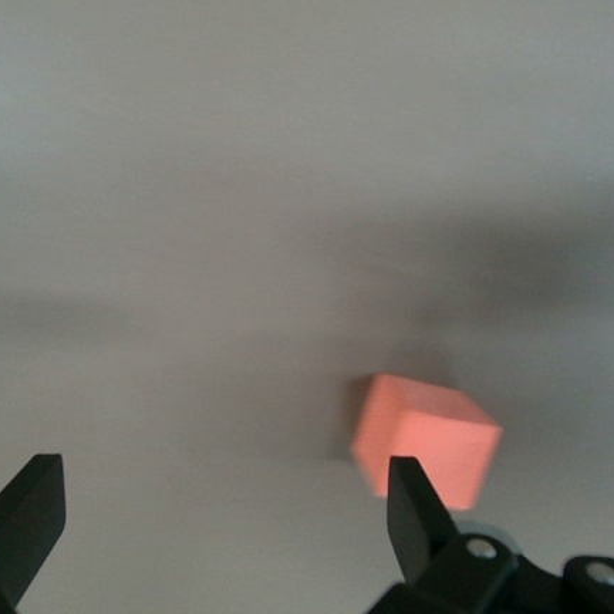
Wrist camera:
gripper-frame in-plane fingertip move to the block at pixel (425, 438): right: 11 centimeters, then down: 5 centimeters
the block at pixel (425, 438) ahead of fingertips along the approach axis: 16 centimeters
